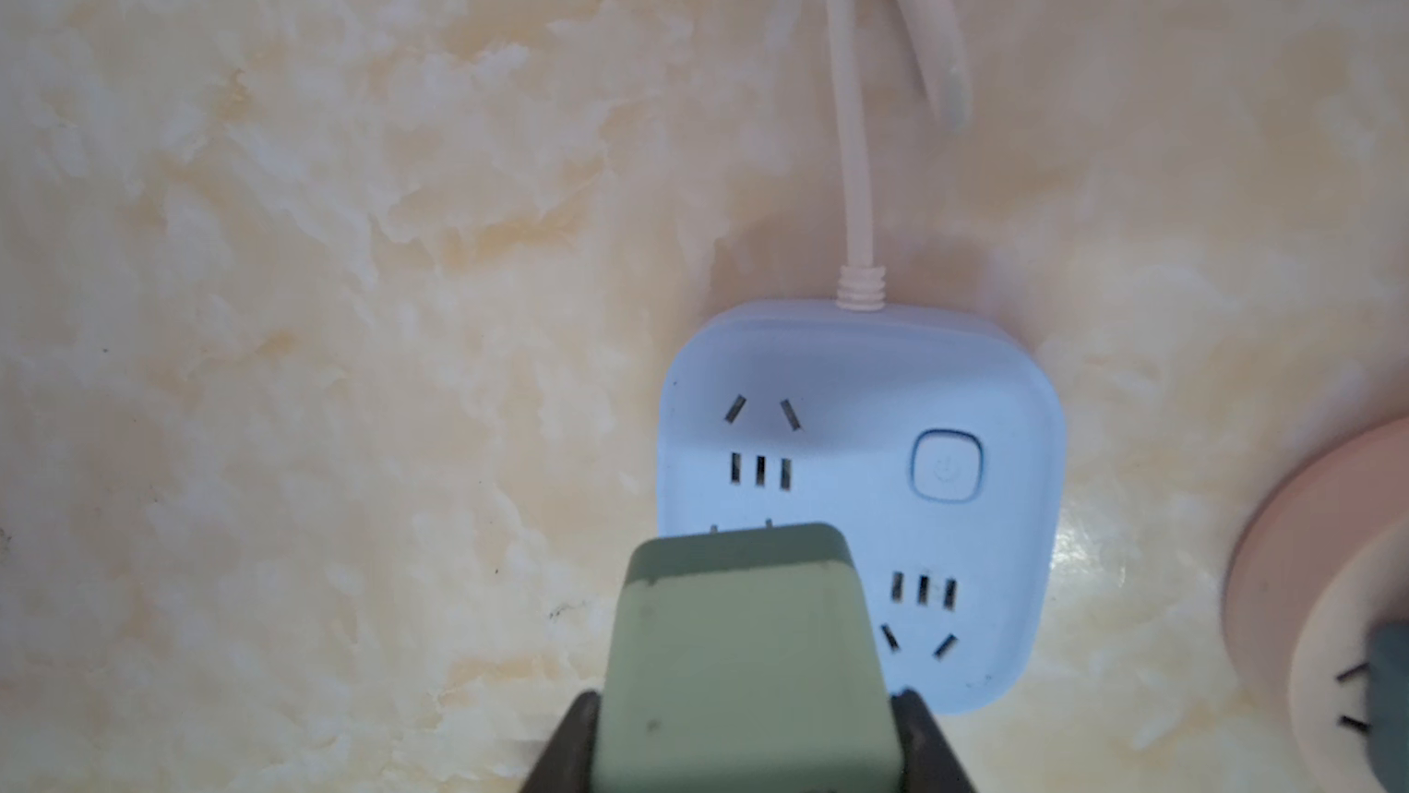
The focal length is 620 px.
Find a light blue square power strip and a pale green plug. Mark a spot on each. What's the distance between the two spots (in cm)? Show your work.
Light blue square power strip: pixel (937, 414), depth ≈ 14.1 cm
Pale green plug: pixel (727, 636), depth ≈ 9.1 cm
Difference in the image plane ≈ 5.4 cm
Depth difference = 14.1 - 9.1 = 5.0 cm
Distance = sqrt(difference in the image plane^2 + depth difference^2) = sqrt(5.4^2 + 5.0^2) = 7.4 cm
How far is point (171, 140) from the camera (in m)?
0.201
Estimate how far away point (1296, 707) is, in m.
0.144
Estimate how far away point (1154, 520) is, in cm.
16.7
